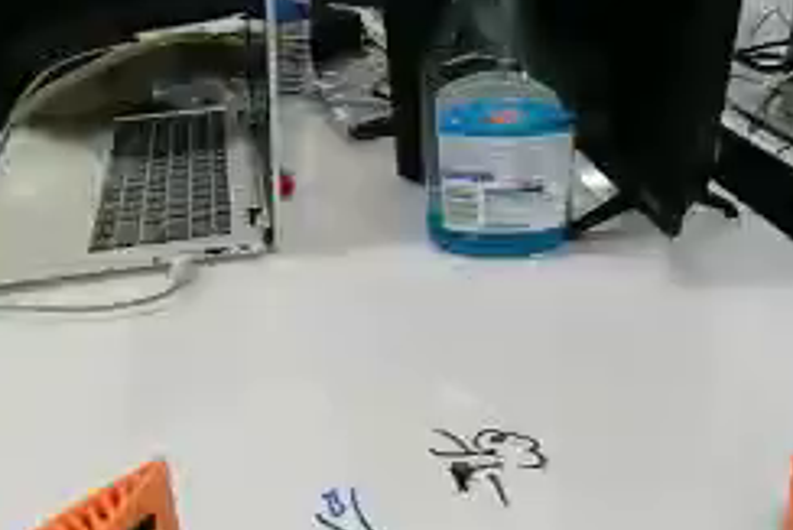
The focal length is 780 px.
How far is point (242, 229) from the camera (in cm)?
59.6
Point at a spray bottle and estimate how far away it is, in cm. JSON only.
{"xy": [498, 141], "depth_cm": 53.6}
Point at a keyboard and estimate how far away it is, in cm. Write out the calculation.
Location: (167, 180)
Edge pixels: (106, 181), (226, 176)
Apparent span = √((226 - 106)² + (181 - 176)²) = 120 px
Real span ≈ 9.9 cm
Distance = focal length × real span / apparent span = 780 × 9.9 / 120 = 64.3 cm
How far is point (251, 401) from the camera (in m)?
0.446
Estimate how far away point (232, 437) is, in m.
0.421
